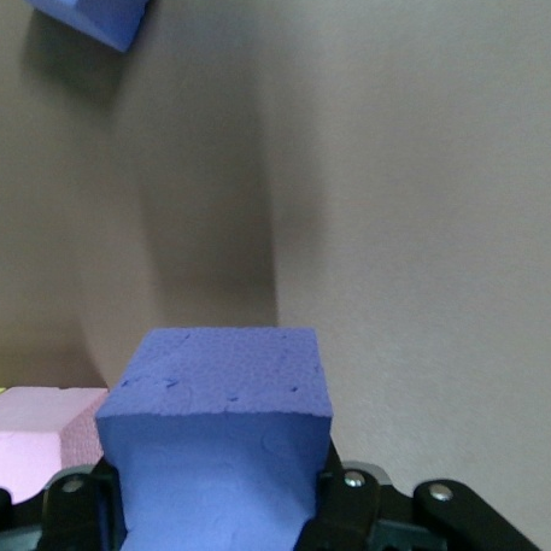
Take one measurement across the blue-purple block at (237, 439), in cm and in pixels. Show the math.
Physical size ≈ 5.8 cm
Edge pixels: (100, 439), (329, 439)
Size in pixels = 329 − 100 = 229 px
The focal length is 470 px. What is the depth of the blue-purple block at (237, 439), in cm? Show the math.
Distance from the camera = focal length × physical size ÷ size in pixels = 470 × 5.8 ÷ 229 = 11.9 cm
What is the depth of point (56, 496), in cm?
10.8
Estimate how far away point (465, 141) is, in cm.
23.9
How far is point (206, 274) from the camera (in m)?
0.259
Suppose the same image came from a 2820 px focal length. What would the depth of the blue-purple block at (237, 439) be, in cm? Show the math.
Distance from the camera = focal length × physical size ÷ size in pixels = 2820 × 5.8 ÷ 229 = 71.4 cm
